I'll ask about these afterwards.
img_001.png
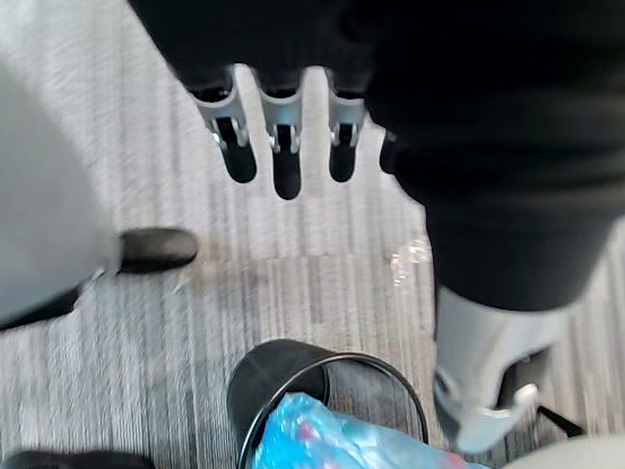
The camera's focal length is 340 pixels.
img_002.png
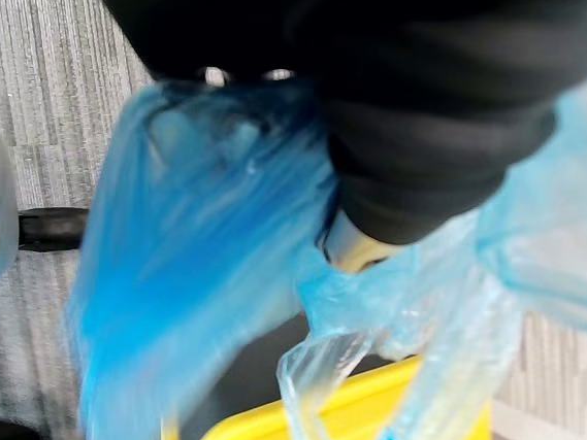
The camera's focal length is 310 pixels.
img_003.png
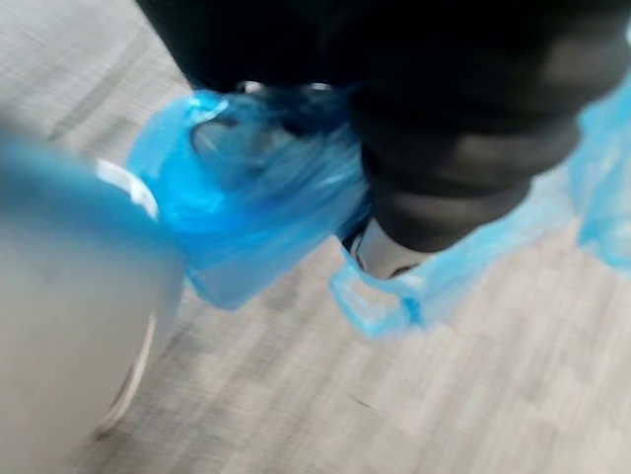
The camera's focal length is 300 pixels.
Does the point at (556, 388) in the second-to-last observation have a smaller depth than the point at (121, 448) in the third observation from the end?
no
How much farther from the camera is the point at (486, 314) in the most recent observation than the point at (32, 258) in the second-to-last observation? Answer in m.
0.356 m
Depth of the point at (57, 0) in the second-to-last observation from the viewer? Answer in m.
0.544 m
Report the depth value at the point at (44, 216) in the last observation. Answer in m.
0.081 m
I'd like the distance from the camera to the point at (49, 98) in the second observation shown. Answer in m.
0.531 m
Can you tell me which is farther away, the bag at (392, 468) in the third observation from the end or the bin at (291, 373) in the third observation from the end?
the bin
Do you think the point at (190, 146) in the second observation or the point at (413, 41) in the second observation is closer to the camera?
the point at (413, 41) in the second observation
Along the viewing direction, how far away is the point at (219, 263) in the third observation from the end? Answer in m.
0.570 m
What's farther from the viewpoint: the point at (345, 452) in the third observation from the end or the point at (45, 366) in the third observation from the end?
the point at (45, 366) in the third observation from the end
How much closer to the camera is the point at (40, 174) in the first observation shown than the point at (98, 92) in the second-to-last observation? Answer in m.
0.366 m
